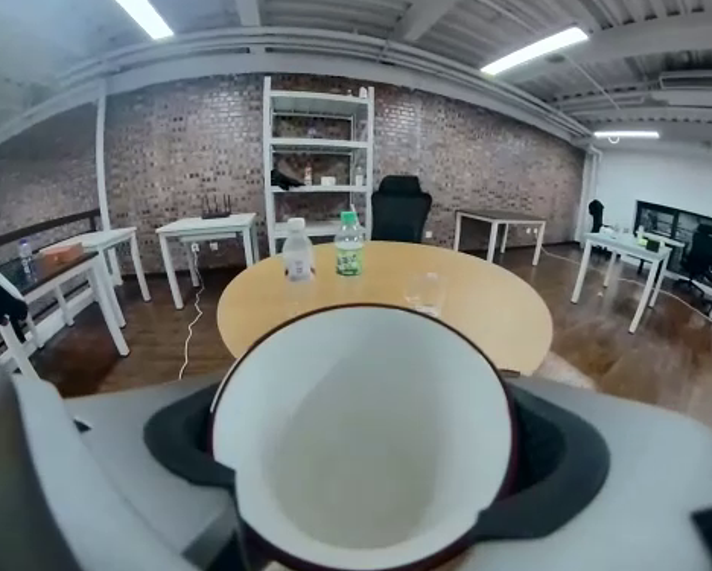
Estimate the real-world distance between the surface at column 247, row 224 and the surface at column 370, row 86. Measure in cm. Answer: approx. 218.6 cm
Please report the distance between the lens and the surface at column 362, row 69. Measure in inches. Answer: approx. 76.2 in
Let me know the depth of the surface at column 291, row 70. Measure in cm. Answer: approx. 178.7 cm
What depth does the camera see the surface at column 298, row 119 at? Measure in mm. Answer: approx. 2075 mm
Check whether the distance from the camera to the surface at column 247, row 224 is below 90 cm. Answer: no
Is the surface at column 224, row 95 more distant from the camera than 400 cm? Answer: no
